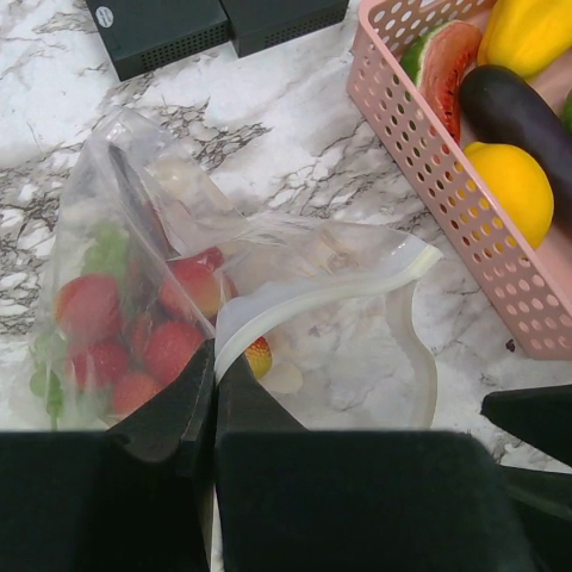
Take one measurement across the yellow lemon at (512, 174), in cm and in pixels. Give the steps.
Physical size ≈ 7.0 cm
Edge pixels: (490, 144), (549, 225)
Size in the image = √((549 - 490)² + (225 - 144)²) = 100 px
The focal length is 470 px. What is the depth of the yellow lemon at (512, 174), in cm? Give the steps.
Distance = focal length · physical size / size in the image = 470 · 7.0 / 100 = 32.9 cm
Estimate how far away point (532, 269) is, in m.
0.29
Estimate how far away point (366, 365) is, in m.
0.35
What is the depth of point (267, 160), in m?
0.38
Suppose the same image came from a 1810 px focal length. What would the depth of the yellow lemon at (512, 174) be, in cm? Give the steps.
Distance = focal length · physical size / size in the image = 1810 · 7.0 / 100 = 126.7 cm
